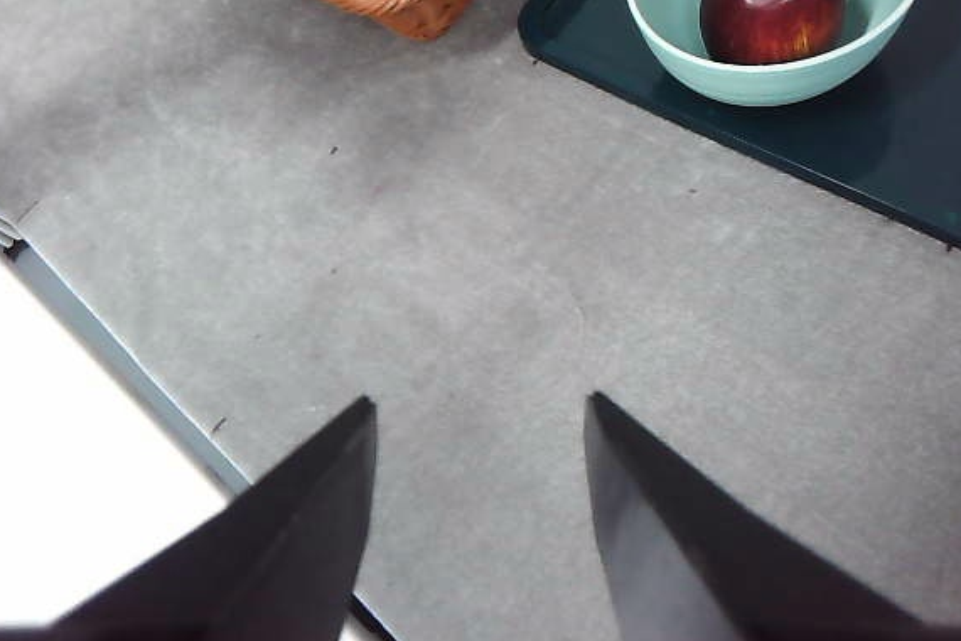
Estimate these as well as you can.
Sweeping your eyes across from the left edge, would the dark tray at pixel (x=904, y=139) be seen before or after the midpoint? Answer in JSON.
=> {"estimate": "after"}
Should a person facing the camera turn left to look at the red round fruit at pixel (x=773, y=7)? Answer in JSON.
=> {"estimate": "yes"}
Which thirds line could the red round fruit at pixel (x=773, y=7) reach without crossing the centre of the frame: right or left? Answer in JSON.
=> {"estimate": "right"}
